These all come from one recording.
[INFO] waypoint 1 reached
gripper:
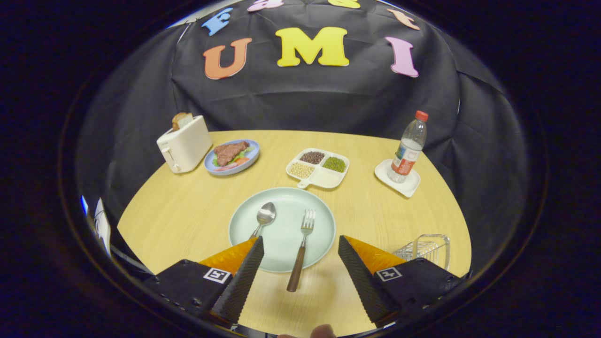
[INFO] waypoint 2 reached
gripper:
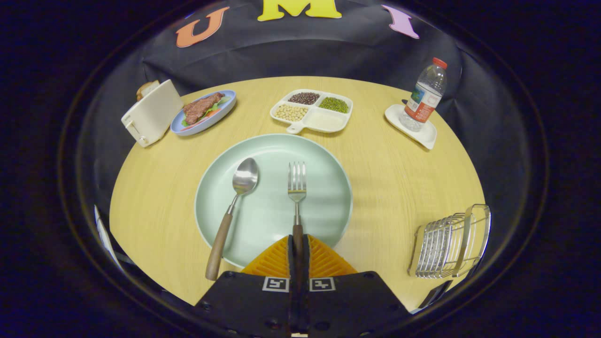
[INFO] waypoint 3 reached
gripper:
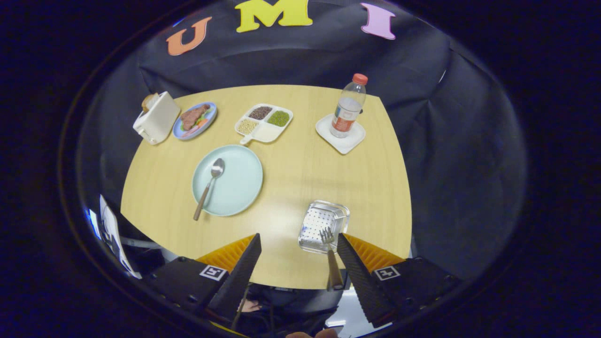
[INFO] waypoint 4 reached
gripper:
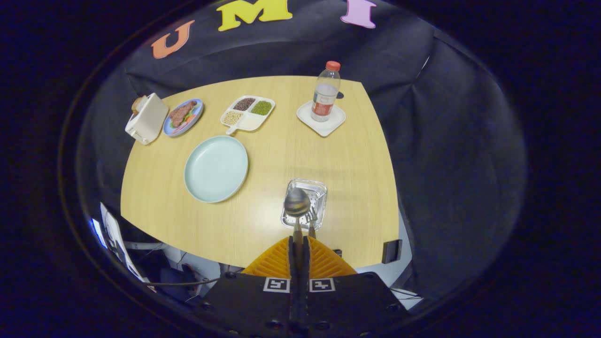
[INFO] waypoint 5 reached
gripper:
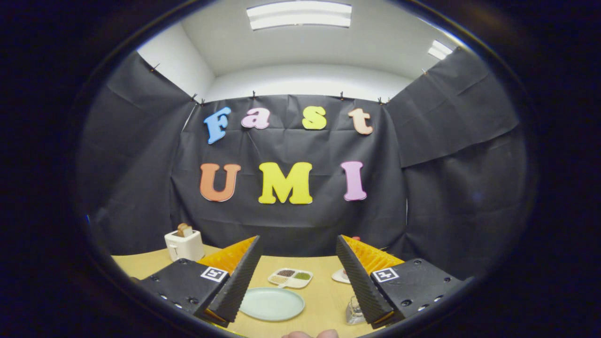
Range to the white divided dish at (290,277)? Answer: 46.6 cm
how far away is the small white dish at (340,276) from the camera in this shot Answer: 47.1 cm
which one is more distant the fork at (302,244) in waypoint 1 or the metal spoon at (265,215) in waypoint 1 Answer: The metal spoon
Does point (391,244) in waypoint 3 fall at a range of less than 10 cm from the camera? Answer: Nope
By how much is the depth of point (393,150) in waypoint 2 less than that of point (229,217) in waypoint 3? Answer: 7.4 cm
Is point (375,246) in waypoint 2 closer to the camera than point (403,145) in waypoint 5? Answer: Yep
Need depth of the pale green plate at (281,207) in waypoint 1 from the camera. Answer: 32.0 cm
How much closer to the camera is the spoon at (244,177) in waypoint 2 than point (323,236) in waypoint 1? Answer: 5.6 cm
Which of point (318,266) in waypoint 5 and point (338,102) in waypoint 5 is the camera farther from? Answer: Point (338,102) in waypoint 5
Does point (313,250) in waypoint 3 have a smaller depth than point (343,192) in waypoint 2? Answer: Nope
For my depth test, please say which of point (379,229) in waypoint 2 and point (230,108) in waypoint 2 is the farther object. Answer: Point (230,108) in waypoint 2
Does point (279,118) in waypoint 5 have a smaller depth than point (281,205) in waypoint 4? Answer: Nope
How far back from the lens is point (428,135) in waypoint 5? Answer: 70.3 cm
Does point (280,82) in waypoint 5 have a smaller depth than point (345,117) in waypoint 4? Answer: Nope
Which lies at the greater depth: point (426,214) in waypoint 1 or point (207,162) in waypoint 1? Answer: Point (207,162) in waypoint 1
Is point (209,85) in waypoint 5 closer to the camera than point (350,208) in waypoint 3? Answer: Nope
